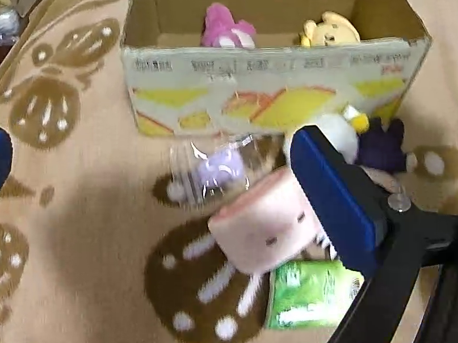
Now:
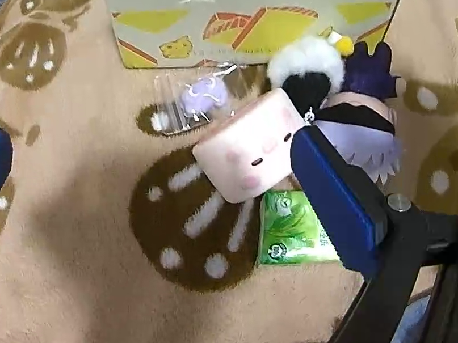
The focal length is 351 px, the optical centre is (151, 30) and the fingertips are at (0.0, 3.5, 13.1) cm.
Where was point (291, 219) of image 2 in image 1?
[300, 289]
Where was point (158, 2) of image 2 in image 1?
[179, 81]
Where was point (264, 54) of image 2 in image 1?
[280, 127]
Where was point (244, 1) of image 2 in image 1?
[266, 82]
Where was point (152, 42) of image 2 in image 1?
[170, 115]
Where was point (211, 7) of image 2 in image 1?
[232, 86]
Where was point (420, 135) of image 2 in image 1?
[425, 201]
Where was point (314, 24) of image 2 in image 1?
[331, 100]
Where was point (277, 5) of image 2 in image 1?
[297, 85]
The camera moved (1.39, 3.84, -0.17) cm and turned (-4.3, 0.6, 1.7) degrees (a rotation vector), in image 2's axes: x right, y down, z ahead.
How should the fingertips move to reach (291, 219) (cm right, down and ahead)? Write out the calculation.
In image 1: (300, 289)
Lens distortion: too large to triangulate
Depth ≈ 19.2 cm
Right of the camera ≈ 9.1 cm
Down from the camera ≈ 12.4 cm
From the fingertips = (right, down, depth) - fingertips = (9.1, 12.4, 19.2) - (0.0, 3.5, 13.1) = (9.1, 8.9, 6.1) cm
Would closing now pinch that exact spot? no
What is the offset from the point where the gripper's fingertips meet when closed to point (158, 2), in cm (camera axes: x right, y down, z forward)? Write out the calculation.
In image 1: (179, 81)
Lens distortion: small
Corrected for the turn = (179, 81) rotated by (4.3, -0.6, -1.7) degrees = (176, 54)
Disparity in y = 54 - 2 = 52 px
Pixels from centre = 54 - 30 = 24 px
Depth = (focal length * move down - pixels from centre * move ahead) / disparity = (351 * 3.84 - 24 * (-0.17)) / 52 = (1347.84 - (-4.08)) / 52 = 1351.92 / 52 = 26.0 cm
Right of the camera = (x - centre x) * depth / focal length = (158 - 151) * 26.0 / 351 = 0.5 cm
Down from the camera = (y - centre y) * depth / focal length = (2 - 30) * 26.0 / 351 = -2.1 cm
From the fingertips = (right, down, depth) - fingertips = (0.5, -2.1, 26.0) - (0.0, 3.5, 13.1) = (0.5, -5.6, 12.9) cm
Would closing now pinch that exact spot? no
